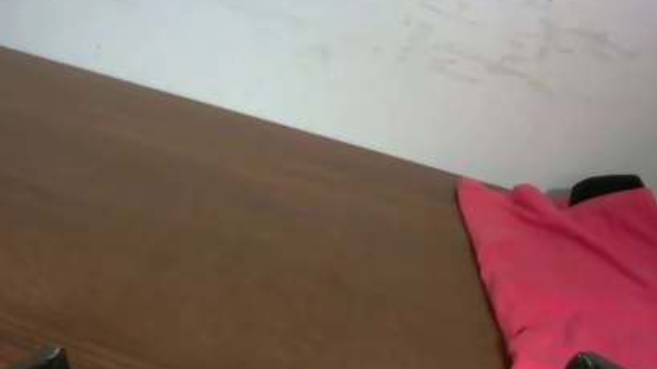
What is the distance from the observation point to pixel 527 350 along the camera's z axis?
36.5 centimetres

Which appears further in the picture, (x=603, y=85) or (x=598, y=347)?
(x=603, y=85)

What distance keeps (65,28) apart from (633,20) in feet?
2.05

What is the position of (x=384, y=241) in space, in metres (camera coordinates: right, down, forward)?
(0.049, 0.050, 0.459)

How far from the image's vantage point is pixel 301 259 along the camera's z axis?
407 mm

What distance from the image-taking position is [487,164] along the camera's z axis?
61.5 cm

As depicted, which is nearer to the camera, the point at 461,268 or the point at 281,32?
the point at 461,268

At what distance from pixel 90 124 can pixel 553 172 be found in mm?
508

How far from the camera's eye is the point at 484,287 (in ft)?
1.43

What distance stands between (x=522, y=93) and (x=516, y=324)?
281 mm

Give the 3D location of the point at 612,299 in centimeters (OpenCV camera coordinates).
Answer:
(23.8, 9.6, 43.9)

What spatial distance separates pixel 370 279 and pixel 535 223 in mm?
214

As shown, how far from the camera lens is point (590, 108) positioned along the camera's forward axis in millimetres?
567

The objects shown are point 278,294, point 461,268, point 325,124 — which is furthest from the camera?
point 325,124

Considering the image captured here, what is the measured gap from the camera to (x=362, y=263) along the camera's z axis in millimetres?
422

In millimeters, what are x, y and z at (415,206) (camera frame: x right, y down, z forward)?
(88, 22, 530)

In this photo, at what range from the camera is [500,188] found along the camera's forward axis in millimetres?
618

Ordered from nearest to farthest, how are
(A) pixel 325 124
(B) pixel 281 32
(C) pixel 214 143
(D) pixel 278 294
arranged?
(D) pixel 278 294, (C) pixel 214 143, (B) pixel 281 32, (A) pixel 325 124

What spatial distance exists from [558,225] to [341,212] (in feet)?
0.72

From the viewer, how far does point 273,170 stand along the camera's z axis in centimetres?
52.3

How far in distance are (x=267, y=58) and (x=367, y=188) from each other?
19.3 cm

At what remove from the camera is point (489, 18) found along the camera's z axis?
0.54 m
